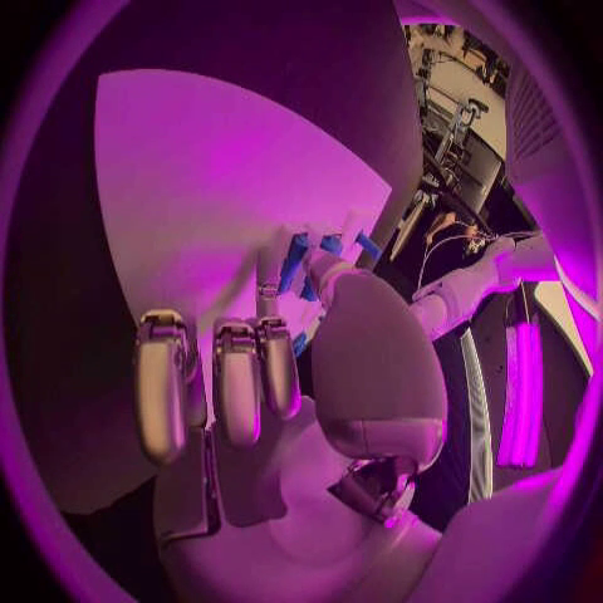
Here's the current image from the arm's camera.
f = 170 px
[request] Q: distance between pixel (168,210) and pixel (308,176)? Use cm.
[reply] 9.8
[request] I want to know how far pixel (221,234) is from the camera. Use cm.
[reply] 9.3
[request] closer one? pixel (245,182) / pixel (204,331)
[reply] pixel (245,182)
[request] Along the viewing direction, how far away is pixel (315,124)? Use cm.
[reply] 9.1
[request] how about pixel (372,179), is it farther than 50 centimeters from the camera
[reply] no
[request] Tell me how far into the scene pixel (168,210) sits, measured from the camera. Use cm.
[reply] 6.2
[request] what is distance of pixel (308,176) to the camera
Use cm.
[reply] 11.6
